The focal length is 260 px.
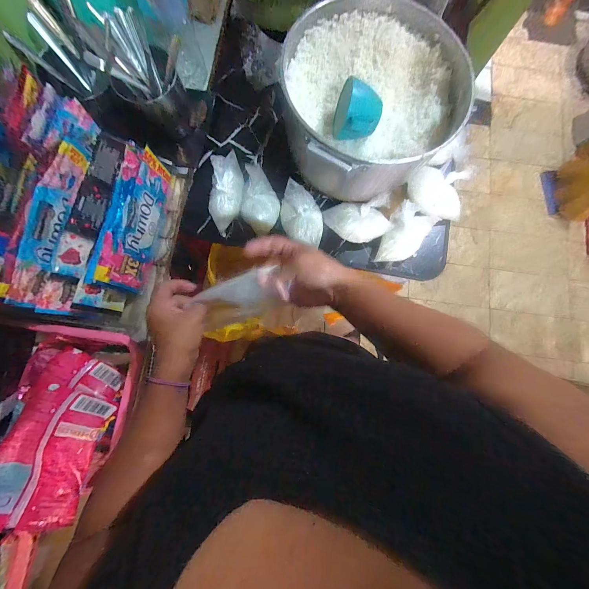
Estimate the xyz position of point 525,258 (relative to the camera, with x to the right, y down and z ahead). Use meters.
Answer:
(1.110, -0.170, 1.266)

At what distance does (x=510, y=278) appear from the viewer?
1.247 metres

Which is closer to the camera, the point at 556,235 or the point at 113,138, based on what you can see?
the point at 113,138

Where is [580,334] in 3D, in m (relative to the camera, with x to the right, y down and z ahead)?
(1.341, 0.189, 1.240)

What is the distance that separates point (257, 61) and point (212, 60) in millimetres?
142

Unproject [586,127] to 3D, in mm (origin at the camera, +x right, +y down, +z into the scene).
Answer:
(1462, -837, 1322)

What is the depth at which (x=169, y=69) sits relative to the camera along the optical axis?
0.427 metres

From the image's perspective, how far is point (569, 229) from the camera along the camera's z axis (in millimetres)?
1287

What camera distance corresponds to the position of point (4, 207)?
0.377 meters

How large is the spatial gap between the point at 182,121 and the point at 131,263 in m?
0.299

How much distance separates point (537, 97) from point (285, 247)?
73.65 inches

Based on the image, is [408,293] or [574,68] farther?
[574,68]

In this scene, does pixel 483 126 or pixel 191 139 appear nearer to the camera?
pixel 191 139

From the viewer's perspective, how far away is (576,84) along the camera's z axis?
1.419m

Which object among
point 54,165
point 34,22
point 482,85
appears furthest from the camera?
point 482,85

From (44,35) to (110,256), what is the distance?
363 mm

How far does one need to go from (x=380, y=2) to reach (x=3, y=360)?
2.791 ft

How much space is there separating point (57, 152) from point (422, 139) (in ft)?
1.875

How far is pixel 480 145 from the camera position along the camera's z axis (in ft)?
4.392

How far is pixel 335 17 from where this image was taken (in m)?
0.452

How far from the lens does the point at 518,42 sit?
145.6 centimetres

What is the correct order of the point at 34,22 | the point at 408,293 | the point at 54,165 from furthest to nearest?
the point at 408,293 > the point at 34,22 > the point at 54,165

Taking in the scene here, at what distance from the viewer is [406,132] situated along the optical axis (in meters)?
0.469
